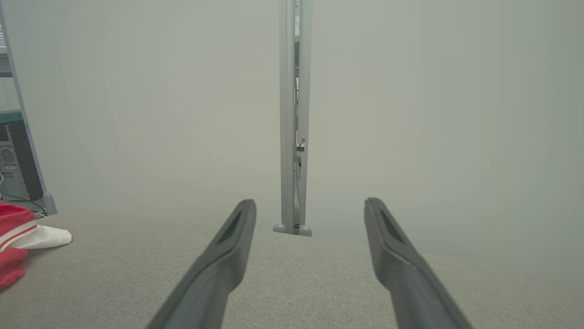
What depth does the camera see the point at (373,181) at? (in cm)

The depth is 68.0 centimeters.

Ranking the point at (542,208) and the point at (171,120) by distance from the camera, which comes out farther?

I think the point at (171,120).

What is the direct line distance between the point at (373,181) and the point at (171,120)? (in cm)

It comes to 58.8 centimeters.

Checking: how far is the point at (268,138) from my camera right now? (in cm)

It's 72.5 centimeters away.

What depth does the camera see the point at (582,113) at? (in cm)

I'd say 49.8 centimeters.

